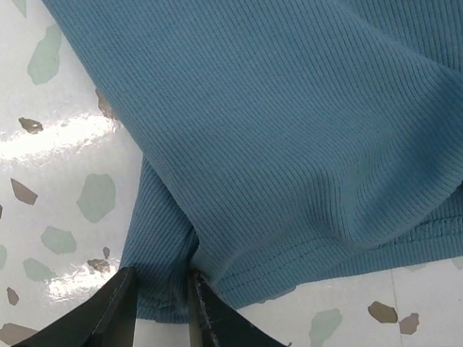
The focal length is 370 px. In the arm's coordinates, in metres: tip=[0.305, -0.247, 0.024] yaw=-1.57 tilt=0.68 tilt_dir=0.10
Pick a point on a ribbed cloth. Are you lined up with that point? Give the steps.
Ribbed cloth: at (300, 119)
Going straight down, the gripper lands at: (161, 276)
Gap right in the picture: about 0.051 m
Gap up in the picture: about 0.061 m
Picture right, in the arm's axes = (cos(yaw), sin(yaw)) = (cos(-1.57), sin(-1.57)) = (0.001, -1.000)
Picture up, in the arm's axes = (-sin(yaw), cos(yaw)) = (1.000, 0.001)
Move = gap right * picture right + gap up * picture up = 0.051 * (0.001, -1.000) + 0.061 * (1.000, 0.001) = (0.061, -0.051) m
Goal = tip + move = (0.305, -0.247) + (0.061, -0.051) = (0.366, -0.298) m
Distance to move = sqrt(0.061^2 + (-0.051)^2) = 0.080 m
Lined up (within 0.02 m)? 0.080 >= 0.02, so no
